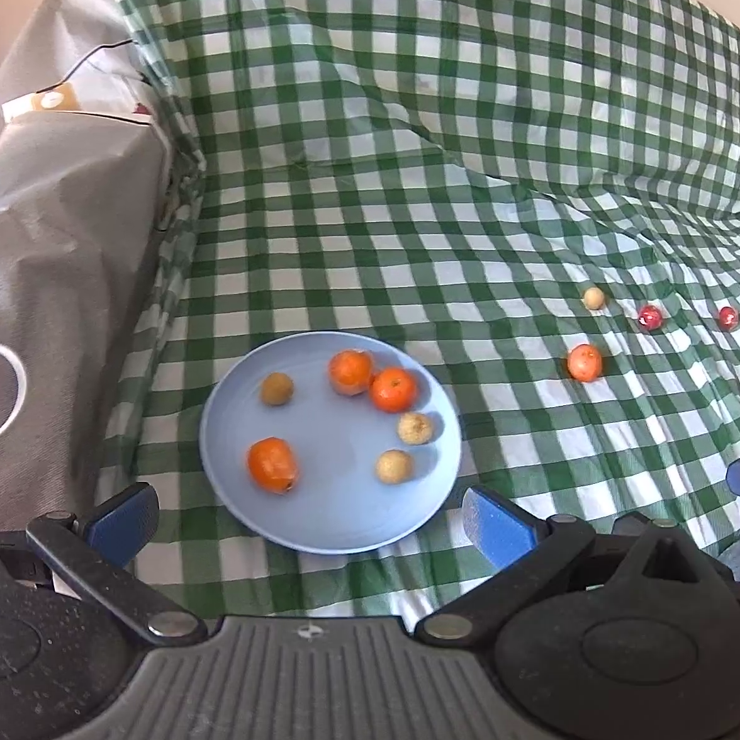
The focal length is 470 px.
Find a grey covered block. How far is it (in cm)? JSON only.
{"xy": [32, 282], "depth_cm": 27.6}
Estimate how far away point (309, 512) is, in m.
0.320
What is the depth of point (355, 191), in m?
0.571
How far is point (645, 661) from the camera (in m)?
0.041
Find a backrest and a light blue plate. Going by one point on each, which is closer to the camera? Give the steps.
Backrest: at (454, 81), depth ≈ 53.4 cm
Light blue plate: at (328, 521), depth ≈ 31.7 cm
Compare the depths: 31.7 < 53.4
Answer: light blue plate
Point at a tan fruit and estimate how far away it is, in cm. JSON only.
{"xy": [593, 298], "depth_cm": 46.3}
